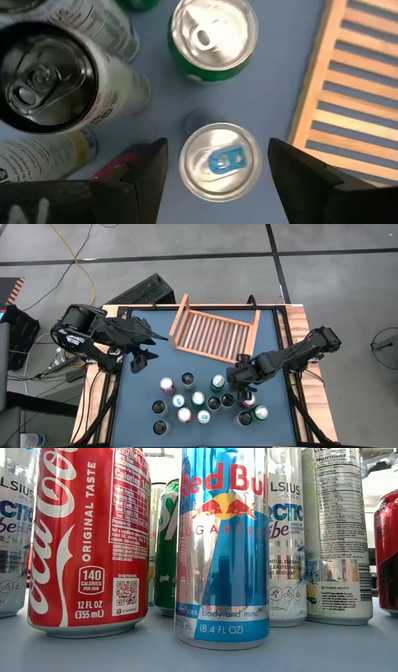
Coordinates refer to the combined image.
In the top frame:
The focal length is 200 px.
What planar nudge makes the fingers point straight at the green can near 213,37? Left by 0.4 cm / up by 5.6 cm
How far is the green can near 213,37 from where the picture was taken? 12.5 cm
